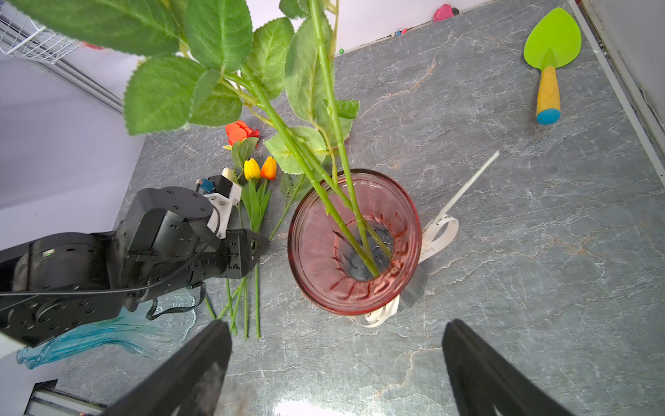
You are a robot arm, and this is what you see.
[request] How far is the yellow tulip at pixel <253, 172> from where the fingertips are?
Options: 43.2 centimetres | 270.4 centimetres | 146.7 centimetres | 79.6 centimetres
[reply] 43.2 centimetres
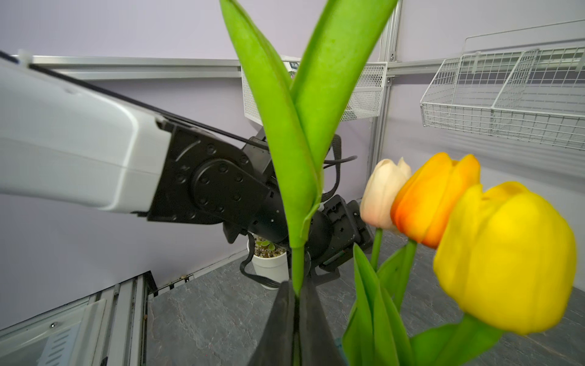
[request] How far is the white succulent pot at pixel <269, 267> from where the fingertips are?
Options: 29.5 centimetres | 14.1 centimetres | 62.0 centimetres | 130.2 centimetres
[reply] 29.5 centimetres
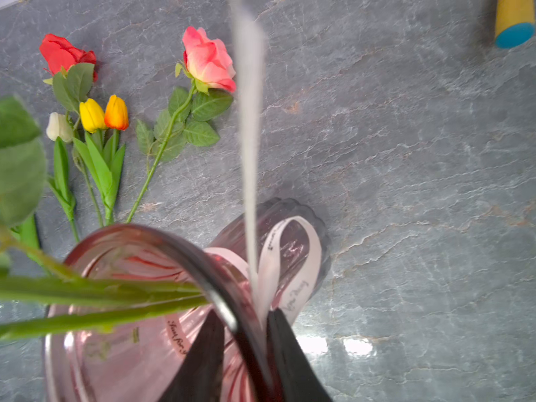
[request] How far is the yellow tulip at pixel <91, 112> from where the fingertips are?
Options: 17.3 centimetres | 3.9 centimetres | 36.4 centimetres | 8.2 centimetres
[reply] 36.4 centimetres
